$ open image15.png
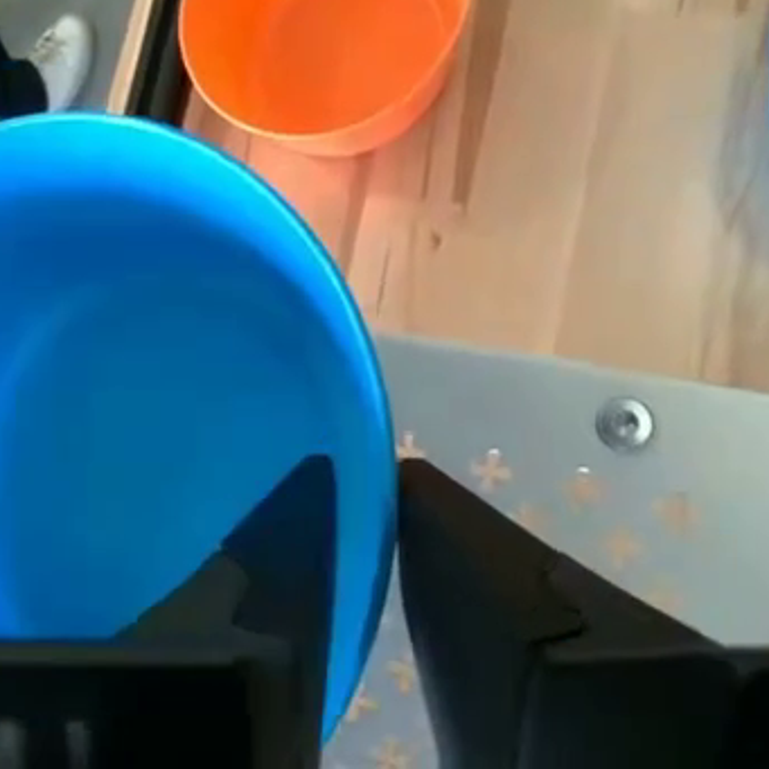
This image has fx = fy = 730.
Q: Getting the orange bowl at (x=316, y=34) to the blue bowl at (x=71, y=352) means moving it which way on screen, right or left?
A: Left.
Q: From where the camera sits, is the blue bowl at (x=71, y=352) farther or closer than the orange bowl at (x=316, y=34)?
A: Closer.
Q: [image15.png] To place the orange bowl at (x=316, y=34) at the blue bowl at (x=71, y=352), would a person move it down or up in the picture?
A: Down.
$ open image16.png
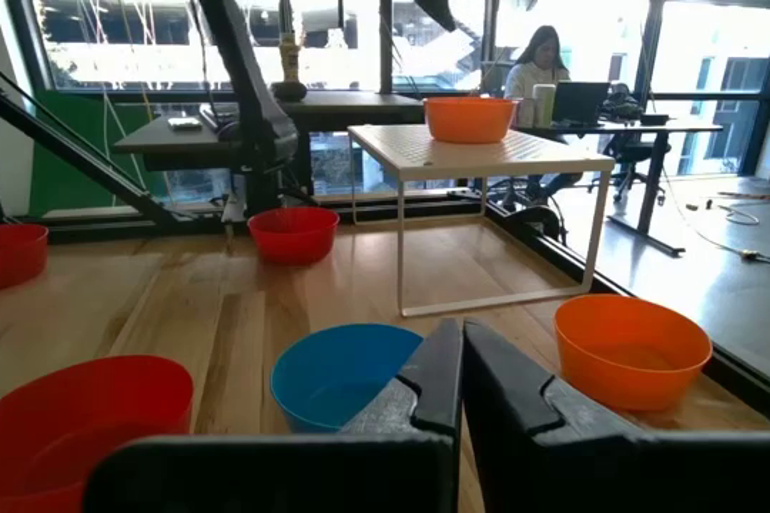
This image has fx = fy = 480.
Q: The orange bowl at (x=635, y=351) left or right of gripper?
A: Right.
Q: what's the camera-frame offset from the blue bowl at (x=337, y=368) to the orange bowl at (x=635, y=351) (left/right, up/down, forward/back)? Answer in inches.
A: Right by 10.0 inches / up by 0.2 inches / forward by 1.7 inches.
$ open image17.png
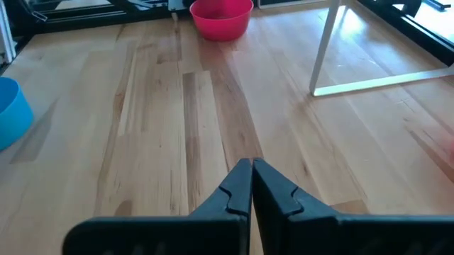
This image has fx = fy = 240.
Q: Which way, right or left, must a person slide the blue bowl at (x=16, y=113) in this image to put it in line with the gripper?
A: Right.
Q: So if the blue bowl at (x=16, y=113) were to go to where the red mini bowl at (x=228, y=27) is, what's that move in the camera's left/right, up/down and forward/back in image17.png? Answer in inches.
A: Right by 10.2 inches / up by 6.3 inches / forward by 4.8 inches.
